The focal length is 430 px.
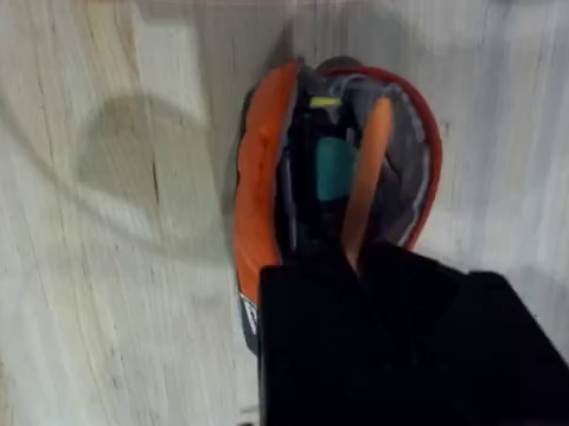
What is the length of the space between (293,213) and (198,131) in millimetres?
84

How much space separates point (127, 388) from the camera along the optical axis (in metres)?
0.346

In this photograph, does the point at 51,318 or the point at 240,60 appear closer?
the point at 240,60

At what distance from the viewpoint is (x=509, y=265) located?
1.213 feet

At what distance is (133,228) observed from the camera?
0.302m

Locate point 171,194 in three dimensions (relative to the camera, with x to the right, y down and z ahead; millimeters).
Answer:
(-80, -13, 299)

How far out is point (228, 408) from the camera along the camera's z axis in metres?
0.370

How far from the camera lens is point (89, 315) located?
1.045ft

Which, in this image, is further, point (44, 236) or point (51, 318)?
point (51, 318)

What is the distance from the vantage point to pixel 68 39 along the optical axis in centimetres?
25.6

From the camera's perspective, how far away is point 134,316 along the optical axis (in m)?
0.325

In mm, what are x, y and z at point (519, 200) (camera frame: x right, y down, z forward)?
(182, -10, 351)

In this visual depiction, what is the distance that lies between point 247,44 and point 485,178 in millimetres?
203

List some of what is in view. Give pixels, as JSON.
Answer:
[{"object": "orange pen", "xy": [364, 178]}]

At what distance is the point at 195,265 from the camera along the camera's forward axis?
1.051ft

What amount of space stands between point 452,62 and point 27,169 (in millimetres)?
295

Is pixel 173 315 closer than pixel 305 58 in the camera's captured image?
No

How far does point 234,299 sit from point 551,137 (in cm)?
26.8
